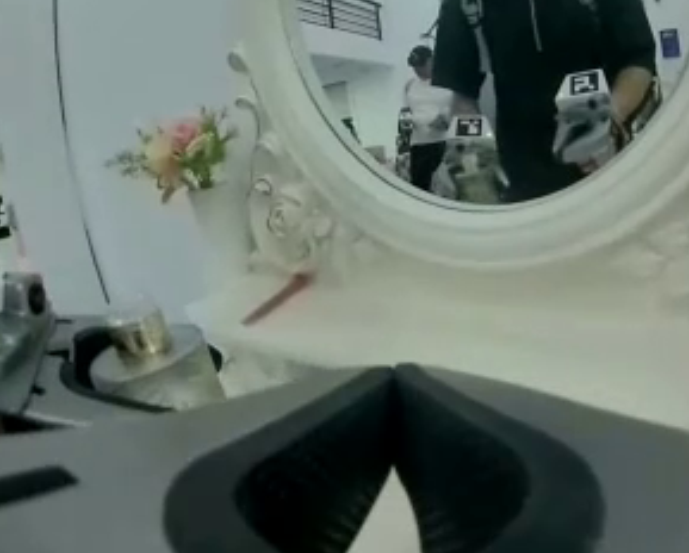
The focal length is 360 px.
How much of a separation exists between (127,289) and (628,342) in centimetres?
131.2

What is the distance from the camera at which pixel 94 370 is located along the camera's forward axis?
7.30 inches

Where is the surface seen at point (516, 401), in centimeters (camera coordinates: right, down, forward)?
(3.9, 3.1, 8.0)

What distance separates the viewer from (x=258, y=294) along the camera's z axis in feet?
1.651

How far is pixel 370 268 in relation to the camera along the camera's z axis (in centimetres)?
42.6

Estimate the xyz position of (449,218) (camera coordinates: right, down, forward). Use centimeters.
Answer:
(10.2, -5.5, 33.7)

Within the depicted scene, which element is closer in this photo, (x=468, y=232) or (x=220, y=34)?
(x=468, y=232)

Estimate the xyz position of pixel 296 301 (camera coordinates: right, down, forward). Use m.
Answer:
(-0.060, 0.032, 0.465)

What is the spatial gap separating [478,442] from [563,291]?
28.6 cm

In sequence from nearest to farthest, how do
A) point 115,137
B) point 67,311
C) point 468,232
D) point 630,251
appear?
point 630,251
point 468,232
point 115,137
point 67,311

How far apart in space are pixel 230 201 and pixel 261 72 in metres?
0.208

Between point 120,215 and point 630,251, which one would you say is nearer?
point 630,251

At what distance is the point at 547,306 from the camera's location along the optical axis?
1.039 ft

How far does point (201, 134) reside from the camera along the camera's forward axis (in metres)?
0.438

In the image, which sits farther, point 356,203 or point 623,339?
point 356,203

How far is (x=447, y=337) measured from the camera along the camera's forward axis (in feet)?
1.105

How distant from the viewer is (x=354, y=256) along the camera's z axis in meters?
0.435

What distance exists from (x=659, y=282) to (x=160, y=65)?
80.6cm

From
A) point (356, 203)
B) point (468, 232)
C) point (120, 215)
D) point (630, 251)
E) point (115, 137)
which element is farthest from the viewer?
point (120, 215)

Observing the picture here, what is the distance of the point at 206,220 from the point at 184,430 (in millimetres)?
527

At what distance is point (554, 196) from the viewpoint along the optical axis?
30.1cm

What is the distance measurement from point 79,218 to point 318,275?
126.5cm

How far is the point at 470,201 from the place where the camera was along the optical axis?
361mm
